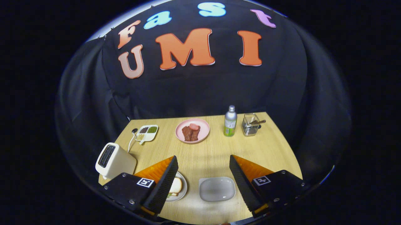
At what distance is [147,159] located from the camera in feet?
1.492

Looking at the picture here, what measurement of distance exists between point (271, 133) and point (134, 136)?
88.0 centimetres

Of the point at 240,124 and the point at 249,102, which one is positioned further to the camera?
the point at 249,102

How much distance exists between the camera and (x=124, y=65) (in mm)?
594

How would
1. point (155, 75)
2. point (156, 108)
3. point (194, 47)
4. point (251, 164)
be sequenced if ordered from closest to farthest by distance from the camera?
point (251, 164)
point (194, 47)
point (155, 75)
point (156, 108)

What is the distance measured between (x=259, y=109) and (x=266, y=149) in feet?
1.407

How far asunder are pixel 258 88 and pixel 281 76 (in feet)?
0.750

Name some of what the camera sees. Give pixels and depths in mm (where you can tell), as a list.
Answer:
- round grey plate [182, 190]: 297 mm
- bottle [230, 121]: 479 mm
- shallow grey tray [217, 189]: 298 mm
- white toaster [114, 161]
- wooden table [213, 153]: 468 mm
- clear container [250, 126]

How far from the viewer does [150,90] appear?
755mm

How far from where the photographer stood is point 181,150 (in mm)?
504

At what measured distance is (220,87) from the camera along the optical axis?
668 millimetres

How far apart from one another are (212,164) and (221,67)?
0.630 m

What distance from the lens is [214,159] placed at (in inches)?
17.15

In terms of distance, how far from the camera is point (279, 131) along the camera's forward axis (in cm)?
50.5

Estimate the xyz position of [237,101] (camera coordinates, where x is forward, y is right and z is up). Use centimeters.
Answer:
(72.5, 25.0, 12.4)

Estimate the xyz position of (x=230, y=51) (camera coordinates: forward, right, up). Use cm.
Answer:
(49.9, 16.9, 46.9)

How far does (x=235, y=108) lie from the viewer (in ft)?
2.495
